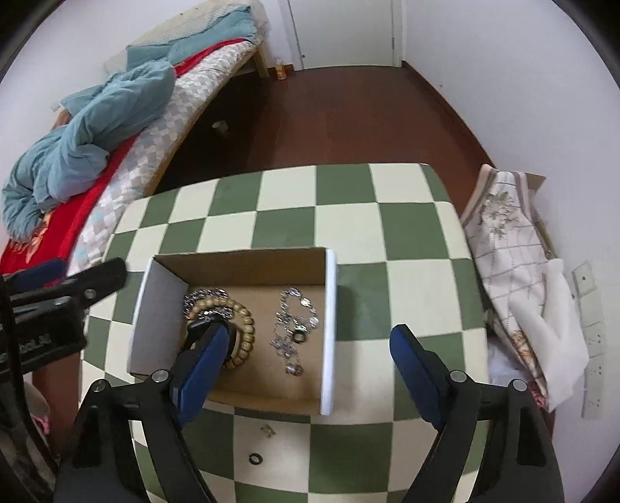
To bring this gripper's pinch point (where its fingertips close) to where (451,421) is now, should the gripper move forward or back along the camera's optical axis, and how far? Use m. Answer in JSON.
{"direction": "back", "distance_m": 0.081}

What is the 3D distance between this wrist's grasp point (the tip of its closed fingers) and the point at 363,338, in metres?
0.103

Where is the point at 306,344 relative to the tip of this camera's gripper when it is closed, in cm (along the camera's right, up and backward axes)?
(-0.3, -4.0, -8.7)

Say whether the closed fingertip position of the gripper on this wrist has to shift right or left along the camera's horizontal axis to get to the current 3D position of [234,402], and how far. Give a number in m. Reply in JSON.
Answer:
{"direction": "left", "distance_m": 0.053}

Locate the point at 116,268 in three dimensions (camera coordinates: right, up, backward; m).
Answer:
(-0.111, -0.003, -0.105)

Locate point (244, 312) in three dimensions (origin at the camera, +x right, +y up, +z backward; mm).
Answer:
(-65, -50, -233)

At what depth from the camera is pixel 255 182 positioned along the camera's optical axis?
1.062ft

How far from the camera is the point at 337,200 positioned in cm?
28.7

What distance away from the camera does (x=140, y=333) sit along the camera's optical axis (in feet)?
0.580

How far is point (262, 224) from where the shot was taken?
0.286m

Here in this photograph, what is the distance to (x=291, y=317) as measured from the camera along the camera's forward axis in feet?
0.754

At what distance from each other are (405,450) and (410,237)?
0.225m

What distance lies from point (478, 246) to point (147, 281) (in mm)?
657

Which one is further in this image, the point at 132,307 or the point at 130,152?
the point at 130,152

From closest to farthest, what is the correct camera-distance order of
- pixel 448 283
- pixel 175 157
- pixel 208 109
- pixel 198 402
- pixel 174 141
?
pixel 198 402
pixel 448 283
pixel 174 141
pixel 175 157
pixel 208 109

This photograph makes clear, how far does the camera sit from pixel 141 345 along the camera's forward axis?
0.573ft

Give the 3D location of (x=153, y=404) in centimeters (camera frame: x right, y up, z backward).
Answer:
(-5.0, -4.5, -5.4)

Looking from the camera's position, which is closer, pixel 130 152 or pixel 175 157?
pixel 130 152

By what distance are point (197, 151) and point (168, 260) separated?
1262 mm

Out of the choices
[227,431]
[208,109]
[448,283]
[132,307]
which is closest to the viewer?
[227,431]

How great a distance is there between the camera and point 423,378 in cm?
7.2

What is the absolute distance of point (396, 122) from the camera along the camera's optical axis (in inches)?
41.13

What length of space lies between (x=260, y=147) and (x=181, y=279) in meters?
1.025

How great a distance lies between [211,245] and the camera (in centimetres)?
28.6

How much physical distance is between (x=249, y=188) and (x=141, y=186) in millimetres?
351

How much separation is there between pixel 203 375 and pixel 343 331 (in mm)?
159

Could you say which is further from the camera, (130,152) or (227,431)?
(130,152)
